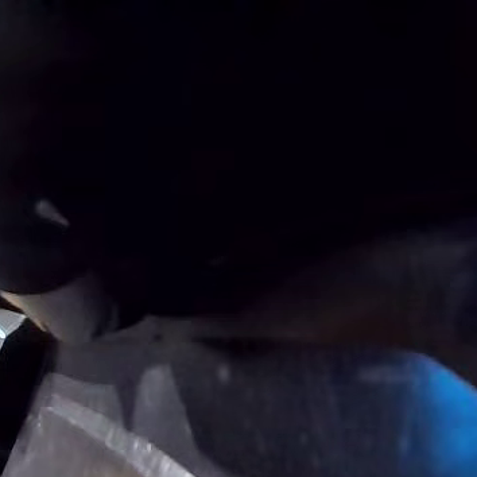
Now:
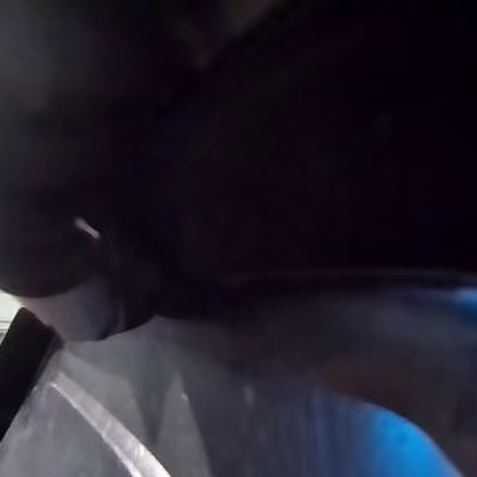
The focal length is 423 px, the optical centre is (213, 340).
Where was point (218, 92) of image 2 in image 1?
out of view
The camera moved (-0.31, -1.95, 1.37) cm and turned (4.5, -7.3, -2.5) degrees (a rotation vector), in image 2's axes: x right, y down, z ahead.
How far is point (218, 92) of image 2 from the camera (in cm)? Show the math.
In image 1: out of view, so can't triangulate
Depth by eye ≈ 7.2 cm
